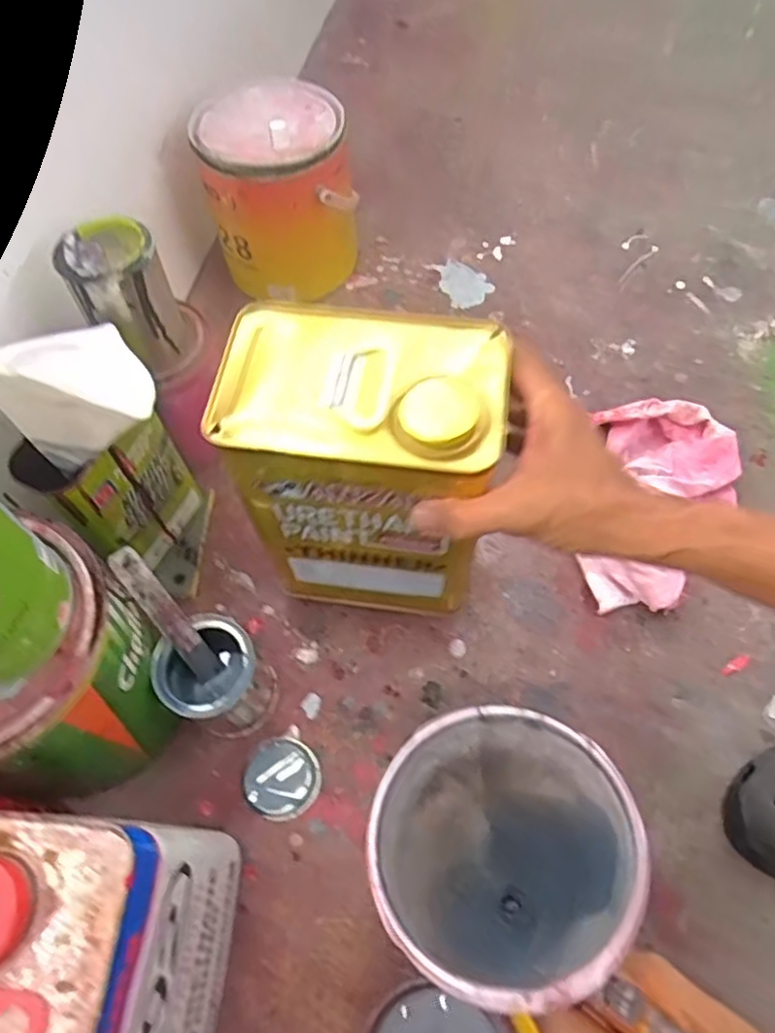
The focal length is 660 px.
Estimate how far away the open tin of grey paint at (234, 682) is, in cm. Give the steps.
Edge pixels: (150, 678), (277, 679)
True size ~ 10.3 cm
Size in the image = sqrt((277 - 150)**2 + (679 - 678)**2) = 127 px
Depth = focal length * true size / size in the image = 660 * 10.3 / 127 = 53.5 cm
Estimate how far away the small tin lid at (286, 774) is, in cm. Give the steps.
Edge pixels: (283, 736), (283, 822)
True size ~ 7.1 cm
Size in the image = 822 - 736 = 86 px
Depth = focal length * true size / size in the image = 660 * 7.1 / 86 = 54.5 cm
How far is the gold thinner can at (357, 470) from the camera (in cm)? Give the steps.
Edge pixels: (355, 309), (355, 606)
True size ~ 20.9 cm
Size in the image = 606 - 309 = 297 px
Depth = focal length * true size / size in the image = 660 * 20.9 / 297 = 46.4 cm
